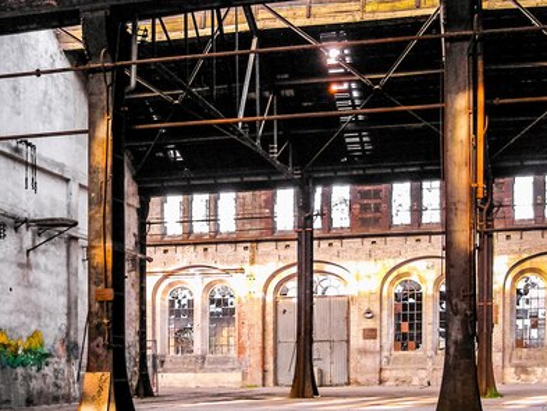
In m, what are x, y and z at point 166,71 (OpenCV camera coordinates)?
(-1.62, -2.02, 14.47)

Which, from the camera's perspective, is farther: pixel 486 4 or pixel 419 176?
pixel 419 176

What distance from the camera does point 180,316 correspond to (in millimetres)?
37494

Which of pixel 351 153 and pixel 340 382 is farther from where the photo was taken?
pixel 340 382

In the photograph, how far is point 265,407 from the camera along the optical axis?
59.0 ft

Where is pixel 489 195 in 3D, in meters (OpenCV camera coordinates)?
(5.02, -0.23, 22.37)

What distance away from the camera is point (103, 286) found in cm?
1157

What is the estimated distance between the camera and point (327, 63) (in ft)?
62.4

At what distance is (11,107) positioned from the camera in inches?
764

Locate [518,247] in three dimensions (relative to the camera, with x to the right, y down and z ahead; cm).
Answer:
(860, 147, 3374)

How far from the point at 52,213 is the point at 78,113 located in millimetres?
2766

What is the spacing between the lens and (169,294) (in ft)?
123

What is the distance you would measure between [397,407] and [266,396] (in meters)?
8.09

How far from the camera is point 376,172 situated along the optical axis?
76.4 feet

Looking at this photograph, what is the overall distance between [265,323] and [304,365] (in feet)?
45.0

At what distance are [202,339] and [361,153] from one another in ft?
51.1

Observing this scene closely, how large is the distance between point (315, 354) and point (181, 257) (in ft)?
21.0

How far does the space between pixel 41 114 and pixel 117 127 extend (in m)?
9.19

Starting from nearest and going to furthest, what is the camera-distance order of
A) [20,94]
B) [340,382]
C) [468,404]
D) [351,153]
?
[468,404] → [20,94] → [351,153] → [340,382]

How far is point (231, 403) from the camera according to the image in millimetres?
20453

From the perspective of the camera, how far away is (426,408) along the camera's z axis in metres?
16.2

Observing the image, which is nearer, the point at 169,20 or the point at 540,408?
the point at 540,408

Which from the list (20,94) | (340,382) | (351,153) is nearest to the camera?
(20,94)
